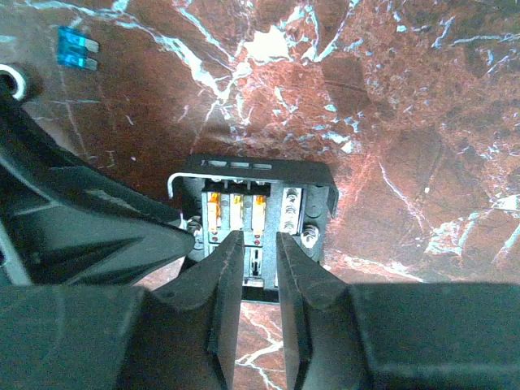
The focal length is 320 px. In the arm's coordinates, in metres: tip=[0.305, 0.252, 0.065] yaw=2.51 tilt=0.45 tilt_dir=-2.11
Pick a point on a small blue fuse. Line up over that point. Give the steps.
Small blue fuse: at (75, 45)
Going straight down, the gripper lands at: (254, 211)
Offset right in the picture ≈ -0.092 m
Offset up in the picture ≈ 0.083 m
Picture right, in the arm's axes = (cos(yaw), sin(yaw)) = (cos(2.51), sin(2.51)) = (-0.807, 0.590)
Picture up, in the arm's axes = (-sin(yaw), cos(yaw)) = (-0.590, -0.807)
Move = offset right · picture right + offset up · picture up = -0.092 · (-0.807, 0.590) + 0.083 · (-0.590, -0.807) = (0.025, -0.121) m
Goal = tip + move = (0.305, 0.252) + (0.025, -0.121) = (0.330, 0.131) m
Distance to move = √(0.025² + (-0.121)²) = 0.124 m
Lined up before moving (within 0.02 m)? 0.124 ≥ 0.02, so no
